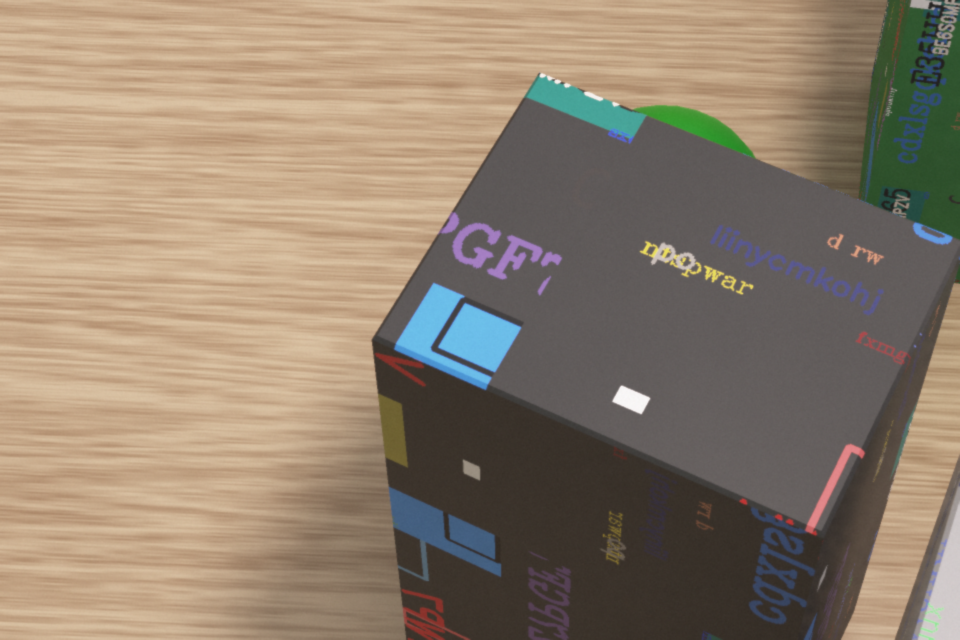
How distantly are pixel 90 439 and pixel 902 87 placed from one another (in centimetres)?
22.8

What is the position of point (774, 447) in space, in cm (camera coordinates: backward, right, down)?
(-39.4, 5.2, 2.2)

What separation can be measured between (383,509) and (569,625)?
0.384 feet

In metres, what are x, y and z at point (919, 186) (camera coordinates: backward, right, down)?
(-0.575, 0.113, -0.034)

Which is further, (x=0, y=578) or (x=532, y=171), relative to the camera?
(x=0, y=578)

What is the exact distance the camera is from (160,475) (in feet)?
1.917

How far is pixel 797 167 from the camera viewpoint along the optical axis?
63.2 centimetres

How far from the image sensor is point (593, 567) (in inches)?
17.37

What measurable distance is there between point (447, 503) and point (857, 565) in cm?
10.5

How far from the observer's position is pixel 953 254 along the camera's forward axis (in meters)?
0.414

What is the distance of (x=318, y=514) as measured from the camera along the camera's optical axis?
57.8 cm

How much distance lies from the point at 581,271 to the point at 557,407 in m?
0.029

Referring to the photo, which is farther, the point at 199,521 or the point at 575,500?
the point at 199,521

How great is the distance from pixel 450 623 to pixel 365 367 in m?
0.115

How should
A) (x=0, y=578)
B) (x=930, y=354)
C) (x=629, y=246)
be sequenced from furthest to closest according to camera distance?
1. (x=0, y=578)
2. (x=930, y=354)
3. (x=629, y=246)

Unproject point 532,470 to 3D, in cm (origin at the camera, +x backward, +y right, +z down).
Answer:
(-41.9, 1.0, 2.8)

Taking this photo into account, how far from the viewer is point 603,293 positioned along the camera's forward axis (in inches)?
16.19

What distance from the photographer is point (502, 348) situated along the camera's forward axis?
405 millimetres

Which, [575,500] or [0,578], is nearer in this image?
[575,500]

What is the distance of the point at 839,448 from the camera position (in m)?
0.394

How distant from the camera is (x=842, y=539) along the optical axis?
0.427 meters

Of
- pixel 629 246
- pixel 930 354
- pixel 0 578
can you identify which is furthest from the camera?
pixel 0 578

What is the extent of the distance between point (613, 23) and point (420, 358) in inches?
10.87
